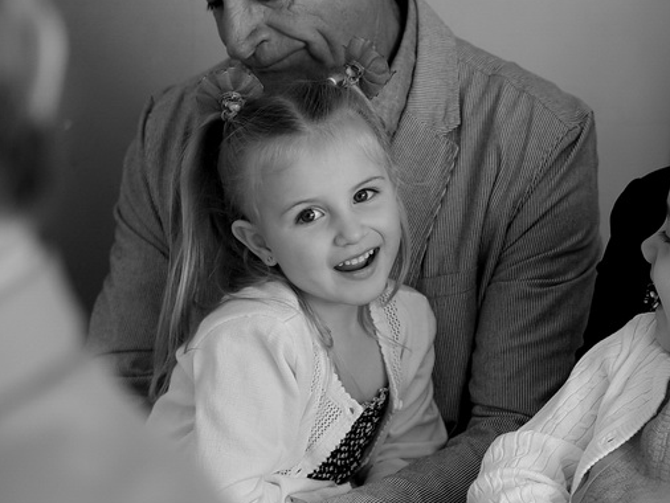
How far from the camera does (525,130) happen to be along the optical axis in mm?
2454

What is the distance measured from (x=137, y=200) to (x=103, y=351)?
270 millimetres

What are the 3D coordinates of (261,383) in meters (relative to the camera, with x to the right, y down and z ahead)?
(-0.11, 0.19, 2.17)

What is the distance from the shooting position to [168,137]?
8.55 ft

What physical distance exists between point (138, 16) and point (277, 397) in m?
1.09

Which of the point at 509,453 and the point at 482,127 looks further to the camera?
the point at 482,127

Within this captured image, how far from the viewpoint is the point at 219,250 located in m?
2.34

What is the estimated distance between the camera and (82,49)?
2939mm

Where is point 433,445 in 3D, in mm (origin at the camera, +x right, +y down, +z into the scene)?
(155, 305, 2359)

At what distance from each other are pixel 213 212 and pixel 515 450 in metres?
0.63

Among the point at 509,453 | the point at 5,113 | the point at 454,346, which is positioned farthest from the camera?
the point at 454,346

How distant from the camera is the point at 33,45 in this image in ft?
2.23

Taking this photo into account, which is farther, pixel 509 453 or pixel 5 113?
pixel 509 453

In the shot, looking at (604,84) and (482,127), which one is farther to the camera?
(604,84)

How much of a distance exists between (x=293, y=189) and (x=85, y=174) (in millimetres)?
939

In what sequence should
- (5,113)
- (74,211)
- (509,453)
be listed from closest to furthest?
(5,113), (509,453), (74,211)

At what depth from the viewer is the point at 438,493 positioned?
2241 mm

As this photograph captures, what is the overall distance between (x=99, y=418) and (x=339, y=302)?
159 centimetres

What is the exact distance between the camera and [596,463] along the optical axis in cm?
198

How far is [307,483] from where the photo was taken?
226 cm

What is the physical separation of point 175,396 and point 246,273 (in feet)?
0.72

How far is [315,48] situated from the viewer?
2453 millimetres

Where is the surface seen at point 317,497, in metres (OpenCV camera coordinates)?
(-0.03, 0.36, 2.23)
